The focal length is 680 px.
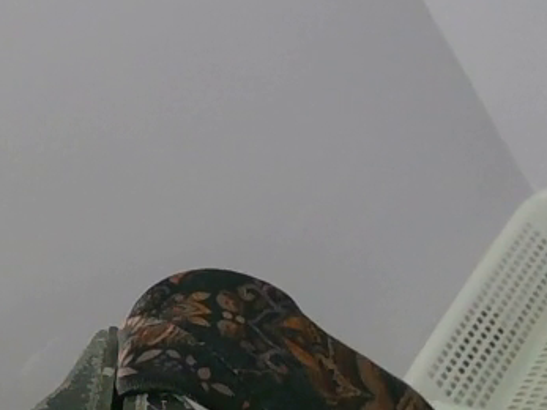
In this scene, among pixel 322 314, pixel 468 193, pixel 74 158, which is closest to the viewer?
pixel 74 158

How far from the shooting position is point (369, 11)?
0.82 meters

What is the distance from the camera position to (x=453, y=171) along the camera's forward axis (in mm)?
883

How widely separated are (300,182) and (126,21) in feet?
0.80

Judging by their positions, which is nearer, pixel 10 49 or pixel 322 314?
pixel 10 49

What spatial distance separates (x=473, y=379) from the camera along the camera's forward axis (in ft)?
2.56

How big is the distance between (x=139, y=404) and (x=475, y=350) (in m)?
0.75

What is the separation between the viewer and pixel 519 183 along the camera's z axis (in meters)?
0.95

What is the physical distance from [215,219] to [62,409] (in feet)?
1.93

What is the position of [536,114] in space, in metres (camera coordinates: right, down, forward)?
(0.309, -0.105, 0.888)

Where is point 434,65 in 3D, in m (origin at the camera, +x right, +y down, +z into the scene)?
(0.187, -0.164, 0.874)

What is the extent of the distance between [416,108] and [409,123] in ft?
0.08

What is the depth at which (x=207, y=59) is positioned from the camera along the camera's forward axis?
2.255 feet

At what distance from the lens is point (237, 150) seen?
27.59 inches

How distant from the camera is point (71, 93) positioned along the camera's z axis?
1.970 ft

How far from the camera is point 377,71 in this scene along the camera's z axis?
819 mm

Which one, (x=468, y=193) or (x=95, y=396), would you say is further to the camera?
(x=468, y=193)
